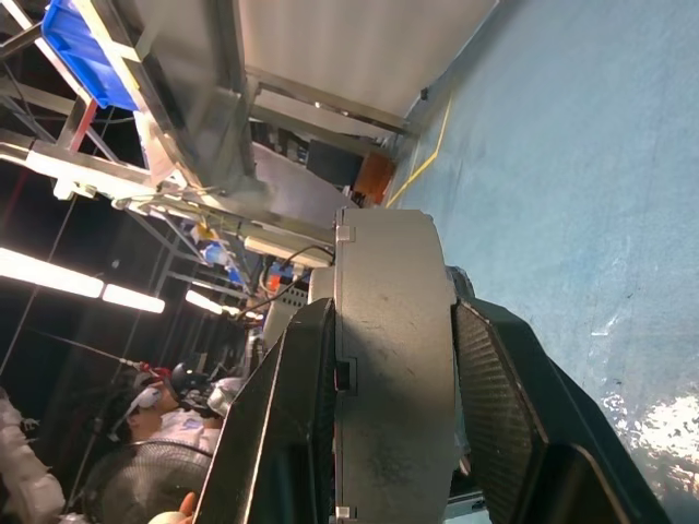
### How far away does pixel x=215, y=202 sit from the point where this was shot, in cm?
89.8

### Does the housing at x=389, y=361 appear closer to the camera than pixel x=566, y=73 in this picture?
Yes.

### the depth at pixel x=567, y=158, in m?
0.291

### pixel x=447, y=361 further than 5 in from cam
No.

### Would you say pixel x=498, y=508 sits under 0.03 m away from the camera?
No.

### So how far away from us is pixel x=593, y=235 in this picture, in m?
0.240

